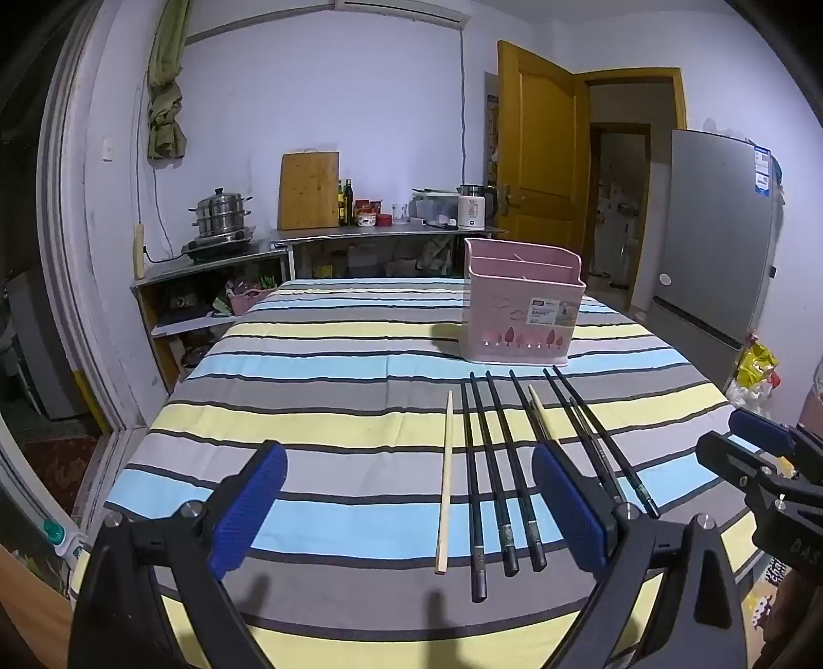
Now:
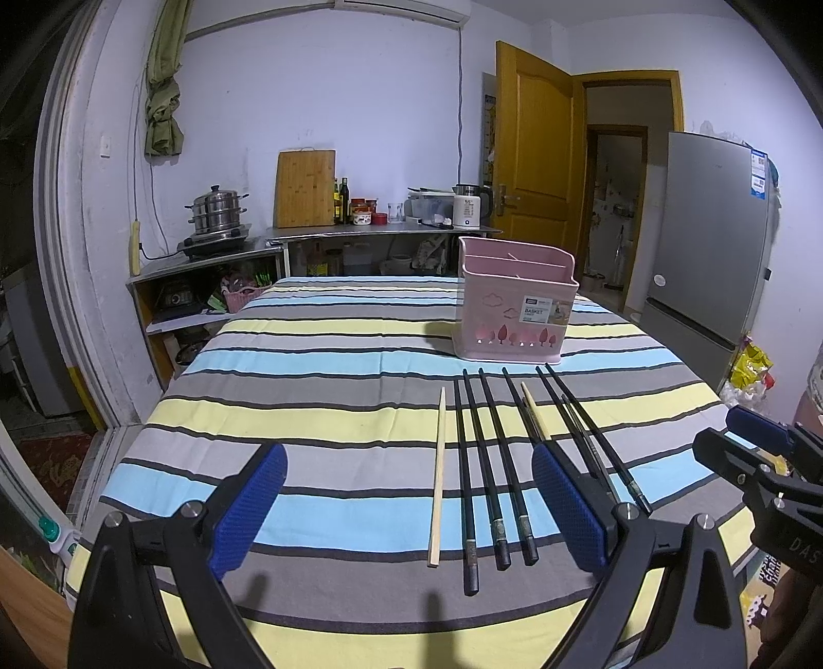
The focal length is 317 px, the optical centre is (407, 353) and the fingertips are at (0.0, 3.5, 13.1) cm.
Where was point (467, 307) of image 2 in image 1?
[474, 309]
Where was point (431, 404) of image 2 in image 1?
[438, 408]
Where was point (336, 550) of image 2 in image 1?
[343, 557]
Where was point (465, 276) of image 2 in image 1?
[471, 277]
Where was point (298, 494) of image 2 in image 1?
[304, 500]
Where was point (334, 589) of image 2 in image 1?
[341, 596]
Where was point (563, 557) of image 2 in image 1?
[570, 562]
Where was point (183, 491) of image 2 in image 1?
[188, 497]
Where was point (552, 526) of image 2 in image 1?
[554, 529]
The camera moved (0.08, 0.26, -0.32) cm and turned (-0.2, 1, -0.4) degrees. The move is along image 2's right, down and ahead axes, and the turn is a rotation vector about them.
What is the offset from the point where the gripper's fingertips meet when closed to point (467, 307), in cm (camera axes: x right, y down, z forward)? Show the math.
In image 1: (474, 309)
Lens distortion: small
Without the rotation = (474, 309) rotated by (0.2, -1, 0.4) degrees = (469, 308)
Shift in x = 469 - 467 = 2 px, too small to triangulate
Depth by eye ≈ 36.6 cm
Right of the camera ≈ 7.1 cm
Down from the camera ≈ -5.4 cm
From the fingertips = (right, down, depth) - fingertips = (7.1, -5.4, 36.6) - (0.0, 3.5, 13.1) = (7.1, -8.9, 23.5) cm
Would closing now pinch that exact spot? no
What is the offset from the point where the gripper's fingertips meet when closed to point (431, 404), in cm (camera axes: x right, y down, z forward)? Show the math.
In image 1: (438, 408)
Lens distortion: small
Without the rotation = (438, 408) rotated by (0.2, -1, 0.4) degrees = (432, 407)
Shift in y = 407 - 404 = 3 px, too small to triangulate
Depth by eye ≈ 31.1 cm
Right of the camera = (x - centre x) * depth / focal length = (431 - 407) * 31.1 / 317 = 2.4 cm
Down from the camera = (y - centre y) * depth / focal length = (404 - 353) * 31.1 / 317 = 5.0 cm
From the fingertips = (right, down, depth) - fingertips = (2.4, 5.0, 31.1) - (0.0, 3.5, 13.1) = (2.4, 1.5, 18.0) cm
Would closing now pinch that exact spot? no
